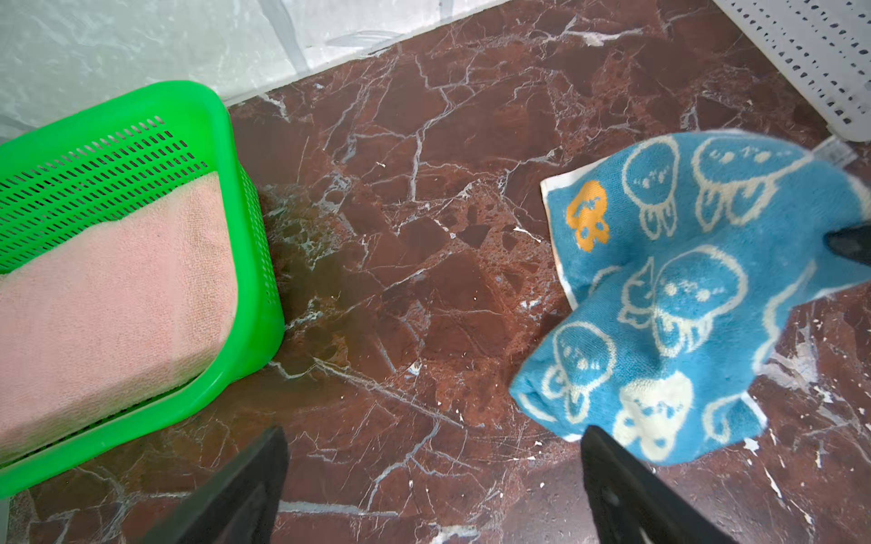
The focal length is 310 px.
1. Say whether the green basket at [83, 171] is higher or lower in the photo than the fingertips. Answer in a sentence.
In the photo, the green basket at [83, 171] appears higher than the fingertips.
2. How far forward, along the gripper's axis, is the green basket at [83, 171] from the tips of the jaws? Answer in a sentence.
In the gripper's forward direction, the gap from the tips to the green basket measures 23.5 centimeters.
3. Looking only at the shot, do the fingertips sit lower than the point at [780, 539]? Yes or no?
No.
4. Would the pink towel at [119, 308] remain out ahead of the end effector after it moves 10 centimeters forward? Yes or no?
yes
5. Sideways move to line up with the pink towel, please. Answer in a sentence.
Lining my fingers up with the pink towel takes a sideways move of 27.3 centimeters left.
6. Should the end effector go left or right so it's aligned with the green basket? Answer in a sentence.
Horizontally, the green basket is offset from the gripper to the left.
